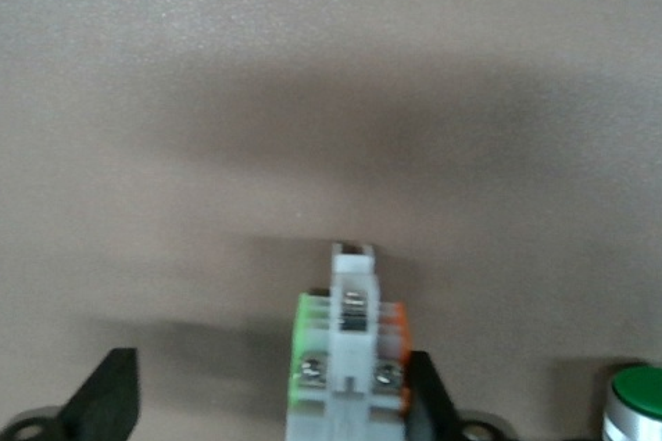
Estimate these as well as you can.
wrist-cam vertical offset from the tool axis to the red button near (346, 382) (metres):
up: 0.014
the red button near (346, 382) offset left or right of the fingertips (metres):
right: 0.022
